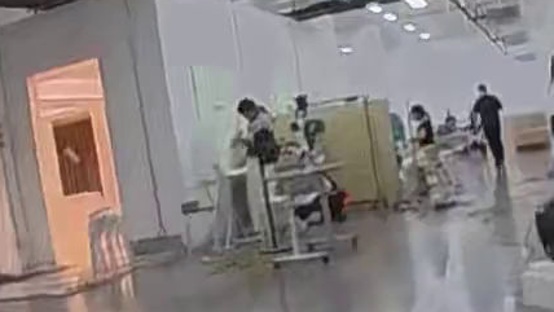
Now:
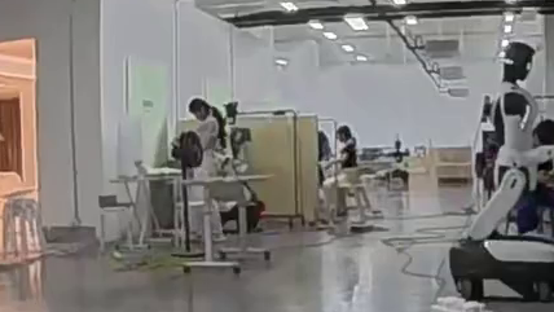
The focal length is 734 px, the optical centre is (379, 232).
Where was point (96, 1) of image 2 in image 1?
[153, 15]
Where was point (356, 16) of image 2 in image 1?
out of view
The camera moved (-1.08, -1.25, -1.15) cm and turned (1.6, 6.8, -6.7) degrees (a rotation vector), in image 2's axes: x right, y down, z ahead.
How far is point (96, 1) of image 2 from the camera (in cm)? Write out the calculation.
In image 1: (153, 15)
Lens distortion: too large to triangulate
Depth by eye ≈ 703.7 cm
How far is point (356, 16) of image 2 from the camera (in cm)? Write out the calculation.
In image 1: out of view, so can't triangulate
Depth by eye ≈ 780.9 cm
